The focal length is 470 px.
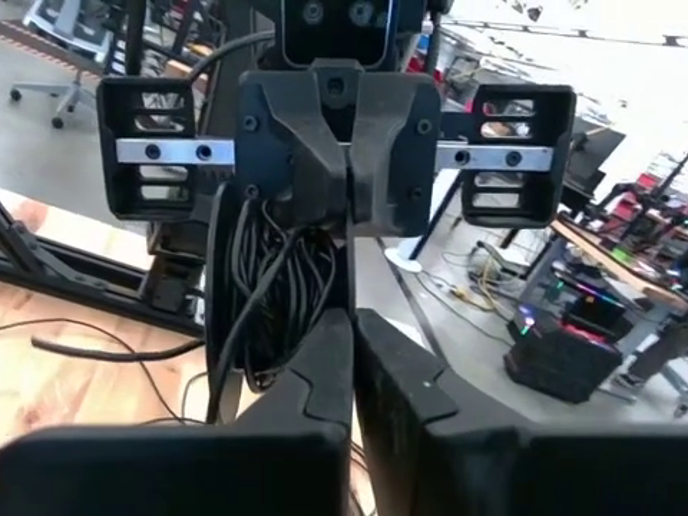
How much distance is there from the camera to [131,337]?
467 millimetres

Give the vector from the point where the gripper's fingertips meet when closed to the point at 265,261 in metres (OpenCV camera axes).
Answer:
(-0.022, -0.017, 0.014)

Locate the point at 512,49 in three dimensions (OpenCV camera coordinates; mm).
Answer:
(1696, -2118, 4805)

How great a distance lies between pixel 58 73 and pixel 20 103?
2.900 feet

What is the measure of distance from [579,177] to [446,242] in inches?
47.25

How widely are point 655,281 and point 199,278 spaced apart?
3081 millimetres

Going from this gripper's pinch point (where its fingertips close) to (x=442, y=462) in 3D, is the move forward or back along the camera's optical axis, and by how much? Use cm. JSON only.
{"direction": "back", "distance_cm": 5.5}

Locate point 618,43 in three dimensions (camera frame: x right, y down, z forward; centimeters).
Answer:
(243.5, -191.3, 429.1)

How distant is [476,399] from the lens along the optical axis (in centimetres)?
6.6

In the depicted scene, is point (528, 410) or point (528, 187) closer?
point (528, 187)

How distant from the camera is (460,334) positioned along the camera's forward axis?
9.430 ft

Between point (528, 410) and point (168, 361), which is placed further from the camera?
point (528, 410)

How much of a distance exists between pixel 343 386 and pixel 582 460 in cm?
3.8

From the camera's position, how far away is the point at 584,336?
2.643 metres

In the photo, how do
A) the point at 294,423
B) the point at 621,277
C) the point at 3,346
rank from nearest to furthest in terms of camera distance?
the point at 294,423
the point at 3,346
the point at 621,277

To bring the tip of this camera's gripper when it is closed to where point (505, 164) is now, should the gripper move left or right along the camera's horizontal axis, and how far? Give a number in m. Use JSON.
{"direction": "right", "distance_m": 0.062}

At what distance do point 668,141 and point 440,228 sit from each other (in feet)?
6.455

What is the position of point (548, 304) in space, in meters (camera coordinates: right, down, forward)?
(1.410, 0.323, 3.335)

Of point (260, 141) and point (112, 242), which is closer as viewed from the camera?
point (260, 141)

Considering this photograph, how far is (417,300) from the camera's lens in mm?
3032

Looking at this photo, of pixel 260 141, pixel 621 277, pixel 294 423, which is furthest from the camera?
pixel 621 277

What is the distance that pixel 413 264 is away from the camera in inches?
140.19

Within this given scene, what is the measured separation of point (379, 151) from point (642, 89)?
4997 mm

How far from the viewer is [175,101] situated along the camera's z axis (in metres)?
0.184

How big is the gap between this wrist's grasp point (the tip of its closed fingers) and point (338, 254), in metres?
0.021

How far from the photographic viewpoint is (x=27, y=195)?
1965 mm

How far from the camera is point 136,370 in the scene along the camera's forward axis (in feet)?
1.427
